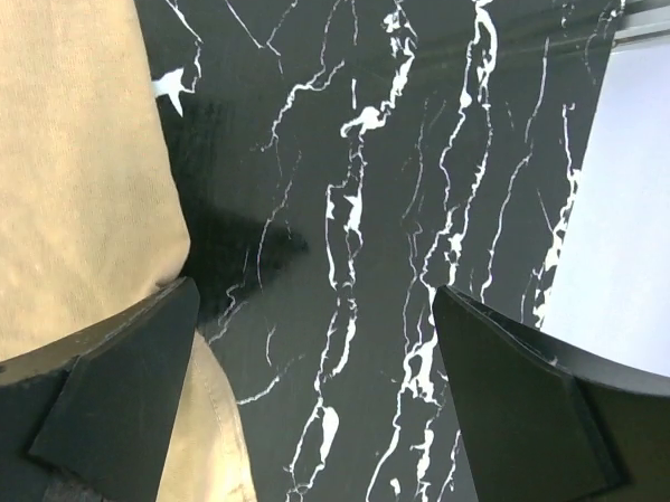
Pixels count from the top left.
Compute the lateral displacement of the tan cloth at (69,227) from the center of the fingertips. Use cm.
7.3 cm left

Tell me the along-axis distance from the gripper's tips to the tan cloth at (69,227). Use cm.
0.6 cm

